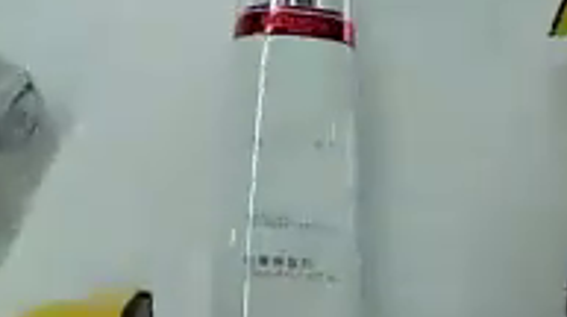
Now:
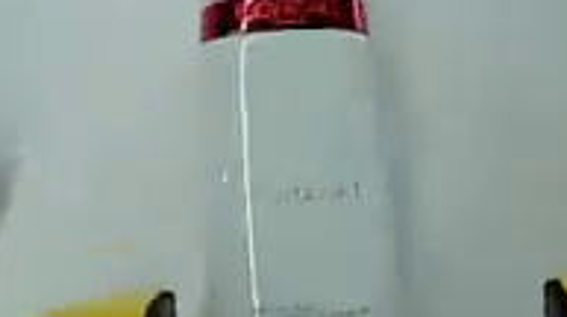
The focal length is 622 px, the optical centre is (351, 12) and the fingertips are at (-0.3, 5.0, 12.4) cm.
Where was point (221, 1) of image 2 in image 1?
[252, 12]
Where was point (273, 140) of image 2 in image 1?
[279, 118]
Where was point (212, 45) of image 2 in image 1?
[242, 40]
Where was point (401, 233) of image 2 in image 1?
[369, 208]
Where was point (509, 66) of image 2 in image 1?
[468, 90]
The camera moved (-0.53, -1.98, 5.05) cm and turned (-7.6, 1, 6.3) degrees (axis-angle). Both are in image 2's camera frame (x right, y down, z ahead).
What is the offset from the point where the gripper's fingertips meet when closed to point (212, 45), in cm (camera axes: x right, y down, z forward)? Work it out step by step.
In image 1: (242, 40)
Lens distortion: small
Corrected for the turn = (242, 40) rotated by (7.6, -1, -6.3) degrees = (230, -30)
Parallax in y = -30 - 45 = -75 px
Pixels from centre = -30 - 12 = -42 px
Depth = (focal length · move down - pixels from centre · move ahead) / parallax = (622 · (-1.98) - (-42) · 5.05) / (-75) = (-1231.56 - (-212.1)) / (-75) = -1019.46 / (-75) = 13.6 cm
Right of the camera = (x - centre x) · depth / focal length = (212 - 351) · 13.6 / 622 = -3.0 cm
Down from the camera = (y - centre y) · depth / focal length = (45 - 12) · 13.6 / 622 = 0.7 cm
Offset = (right, down, depth) - fingertips = (-3.0, 0.7, 13.6) - (-0.3, 5.0, 12.4) = (-2.7, -4.3, 1.2) cm
Between the fingers? no
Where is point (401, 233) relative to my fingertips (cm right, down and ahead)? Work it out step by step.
In image 1: (369, 208)
Lens distortion: small
Corrected for the turn = (369, 208) rotated by (7.6, -1, -6.3) degrees = (374, 118)
Parallax in y = 118 - 233 = -115 px
Pixels from centre = 118 - 12 = 106 px
Depth = (focal length · move down - pixels from centre · move ahead) / parallax = (622 · (-1.98) - 106 · 5.05) / (-115) = (-1231.56 - 535.3) / (-115) = -1766.86 / (-115) = 15.4 cm
Right of the camera ≈ 1.3 cm
Down from the camera ≈ 5.7 cm
Offset = (right, down, depth) - fingertips = (1.3, 5.7, 15.4) - (-0.3, 5.0, 12.4) = (1.6, 0.7, 3.0) cm
Between the fingers? no
